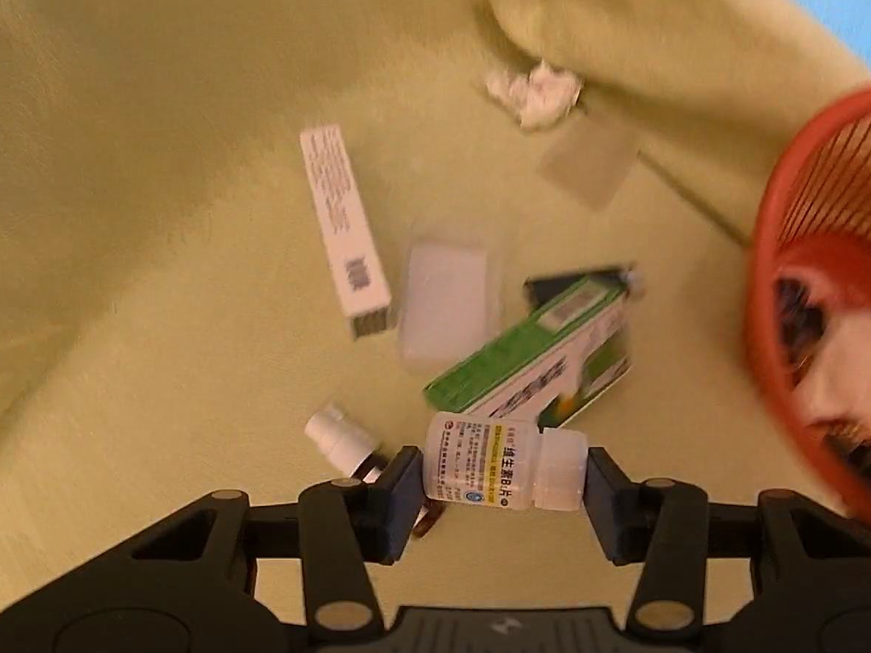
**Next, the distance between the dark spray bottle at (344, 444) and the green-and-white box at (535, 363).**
11.4 centimeters

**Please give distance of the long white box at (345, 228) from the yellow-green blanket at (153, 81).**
13.7 centimeters

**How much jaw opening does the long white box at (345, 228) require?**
2.8 centimeters

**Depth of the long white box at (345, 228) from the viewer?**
29.3 centimeters

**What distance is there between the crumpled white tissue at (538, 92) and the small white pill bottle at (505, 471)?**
33.2 centimeters

